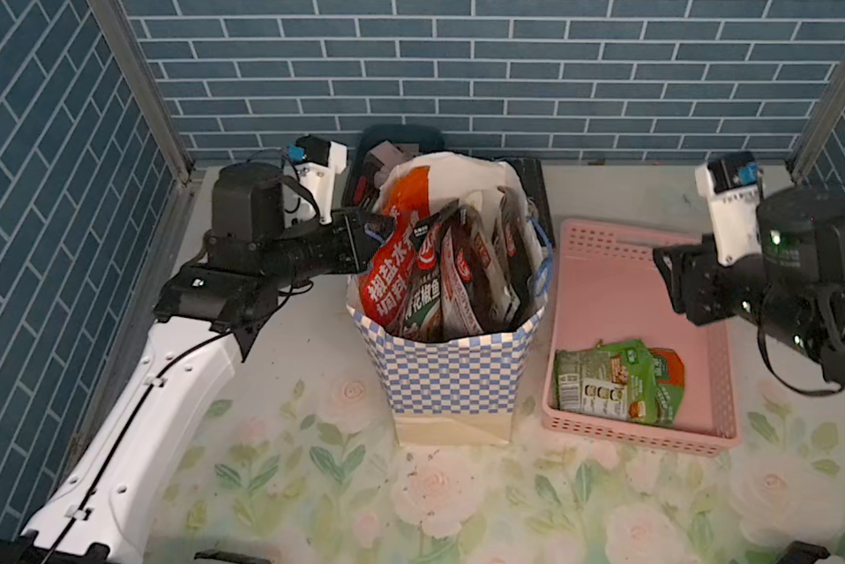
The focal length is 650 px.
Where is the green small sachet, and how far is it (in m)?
(633, 379), 0.907 m
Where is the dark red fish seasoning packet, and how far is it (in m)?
(519, 254), 0.798 m
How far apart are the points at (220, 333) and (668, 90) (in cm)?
90.2
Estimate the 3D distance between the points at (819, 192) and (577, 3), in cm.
64.4
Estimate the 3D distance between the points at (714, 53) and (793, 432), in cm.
60.7
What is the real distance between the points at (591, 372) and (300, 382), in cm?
42.4
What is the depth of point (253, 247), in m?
0.575
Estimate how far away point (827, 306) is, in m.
0.441
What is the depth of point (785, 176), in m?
1.239
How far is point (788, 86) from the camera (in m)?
1.147
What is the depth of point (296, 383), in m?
0.949
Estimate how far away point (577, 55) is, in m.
1.095
